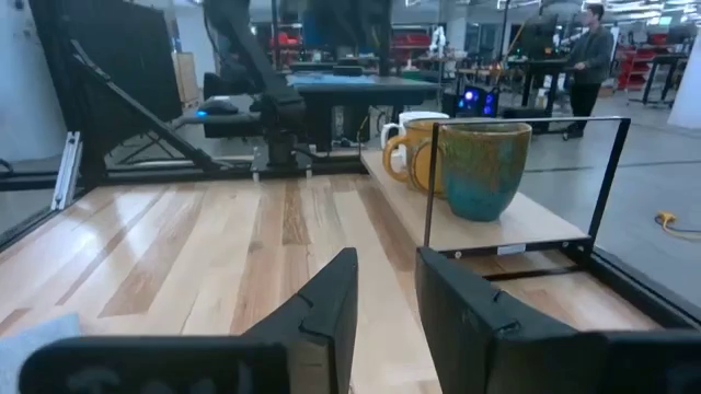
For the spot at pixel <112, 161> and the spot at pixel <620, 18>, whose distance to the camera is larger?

spot at pixel <620, 18>

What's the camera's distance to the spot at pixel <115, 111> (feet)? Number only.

2.3

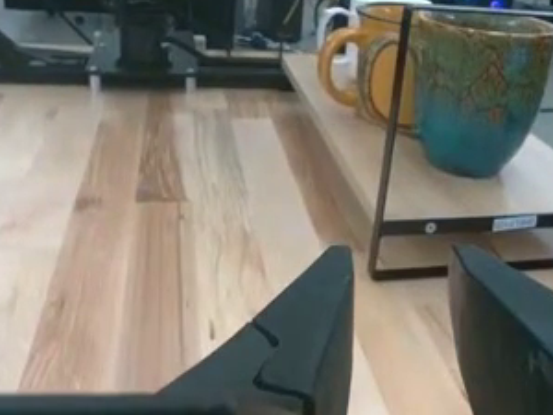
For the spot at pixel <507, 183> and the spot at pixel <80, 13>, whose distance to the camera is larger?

spot at pixel <80, 13>

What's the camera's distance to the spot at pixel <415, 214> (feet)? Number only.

1.3

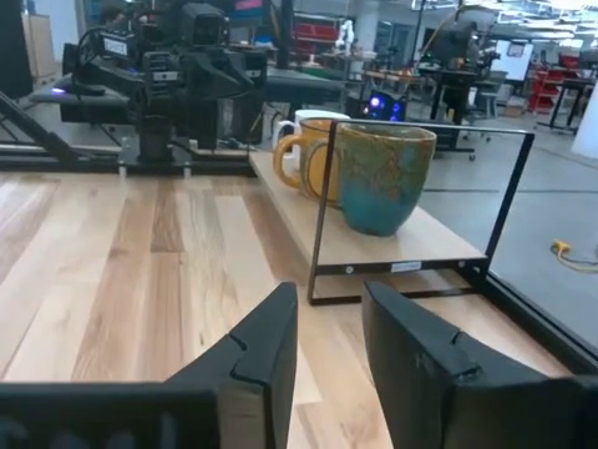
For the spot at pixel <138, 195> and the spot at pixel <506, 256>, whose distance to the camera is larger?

spot at pixel <506, 256>

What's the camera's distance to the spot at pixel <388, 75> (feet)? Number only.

15.9

